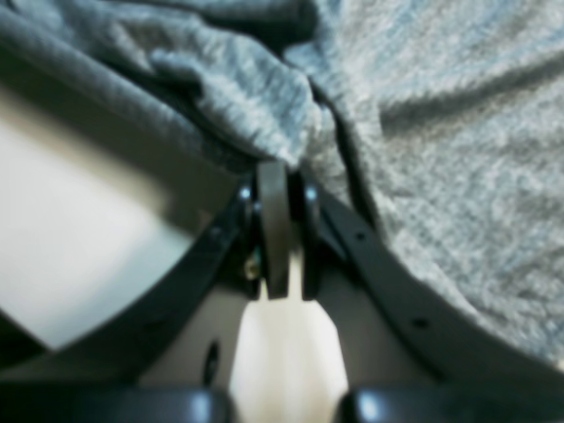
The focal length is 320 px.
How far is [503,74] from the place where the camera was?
0.164 m

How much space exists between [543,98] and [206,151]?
7.17 inches

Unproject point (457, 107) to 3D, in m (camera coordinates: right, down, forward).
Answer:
(0.090, -0.053, 0.163)

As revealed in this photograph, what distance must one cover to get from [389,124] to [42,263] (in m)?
0.176

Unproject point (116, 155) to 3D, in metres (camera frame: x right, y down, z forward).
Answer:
(-0.083, -0.028, 0.163)

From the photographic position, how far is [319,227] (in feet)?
0.301

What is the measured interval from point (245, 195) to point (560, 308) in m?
0.157

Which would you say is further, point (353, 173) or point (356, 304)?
point (353, 173)

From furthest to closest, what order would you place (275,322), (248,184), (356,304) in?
1. (275,322)
2. (248,184)
3. (356,304)

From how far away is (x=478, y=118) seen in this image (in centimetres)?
16.5

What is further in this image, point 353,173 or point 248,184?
point 353,173

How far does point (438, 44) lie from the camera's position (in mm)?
172

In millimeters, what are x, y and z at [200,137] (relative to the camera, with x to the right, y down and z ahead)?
(-34, -32, 137)

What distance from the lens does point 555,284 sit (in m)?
0.149

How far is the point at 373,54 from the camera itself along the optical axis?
0.166m

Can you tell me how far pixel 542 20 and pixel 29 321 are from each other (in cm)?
31.1

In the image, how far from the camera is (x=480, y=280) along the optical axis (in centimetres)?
14.7

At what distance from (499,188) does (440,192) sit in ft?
0.100

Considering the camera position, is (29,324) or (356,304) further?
(29,324)

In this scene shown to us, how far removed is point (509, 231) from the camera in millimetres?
152

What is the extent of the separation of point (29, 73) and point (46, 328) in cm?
12.9

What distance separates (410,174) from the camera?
0.155 metres

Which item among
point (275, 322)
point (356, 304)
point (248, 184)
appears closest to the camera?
point (356, 304)
